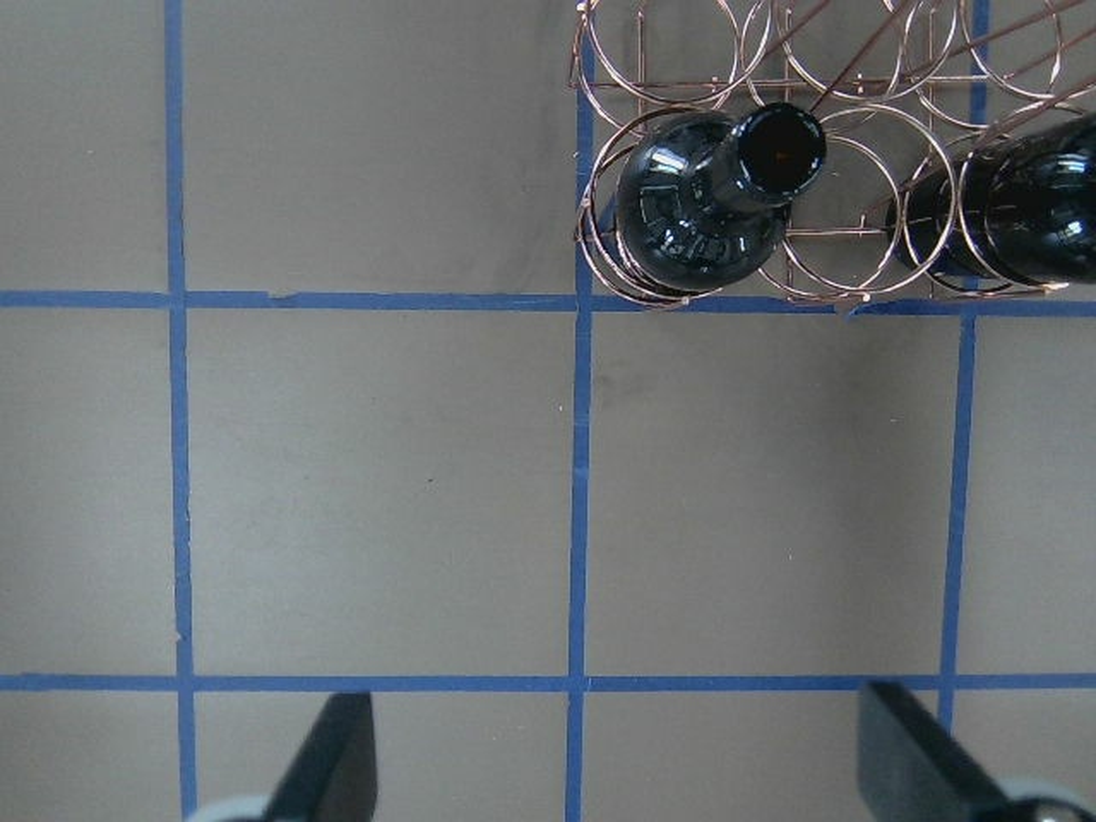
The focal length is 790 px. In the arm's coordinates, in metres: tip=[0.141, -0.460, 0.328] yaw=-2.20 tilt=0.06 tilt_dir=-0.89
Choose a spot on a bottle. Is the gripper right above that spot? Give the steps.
Bottle: at (709, 184)
Spot straight below the gripper: (565, 488)
Error right in the picture ~ 0.045 m
Error up in the picture ~ 0.132 m
Picture right, in the arm's axes = (cos(yaw), sin(yaw)) = (cos(-2.20), sin(-2.20)) = (-0.589, -0.808)
Picture up, in the arm's axes = (-sin(yaw), cos(yaw)) = (0.808, -0.589)
Move = error right * picture right + error up * picture up = 0.045 * (-0.589, -0.808) + 0.132 * (0.808, -0.589) = (0.080, -0.114) m
Goal = tip + move = (0.141, -0.460) + (0.080, -0.114) = (0.221, -0.574) m
Distance to move = sqrt(0.080**2 + (-0.114)**2) = 0.139 m
Lined up (within 0.02 m)? 0.139 >= 0.02, so no
